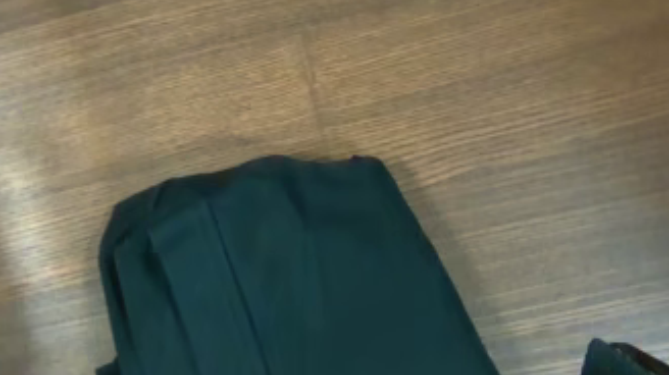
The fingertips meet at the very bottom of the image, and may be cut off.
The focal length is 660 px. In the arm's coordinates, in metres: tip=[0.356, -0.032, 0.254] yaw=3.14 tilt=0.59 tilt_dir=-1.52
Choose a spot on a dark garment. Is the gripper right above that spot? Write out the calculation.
Dark garment: at (276, 284)
Spot straight below the gripper: (295, 275)
Offset right in the image ≈ -0.009 m
Offset up in the image ≈ -0.004 m
Image right, in the arm's axes = (cos(yaw), sin(yaw)) = (cos(3.14), sin(3.14)) = (-1.000, 0.002)
Image up, in the arm's axes = (-sin(yaw), cos(yaw)) = (-0.002, -1.000)
Move = offset right × image right + offset up × image up = -0.009 × (-1.000, 0.002) + (-0.004) × (-0.002, -1.000) = (0.009, 0.004) m
Target = tip + move = (0.356, -0.032) + (0.009, 0.004) = (0.365, -0.028) m
Distance to move = √(0.009² + 0.004²) = 0.010 m
Lined up (within 0.02 m)? 0.010 < 0.02, so yes
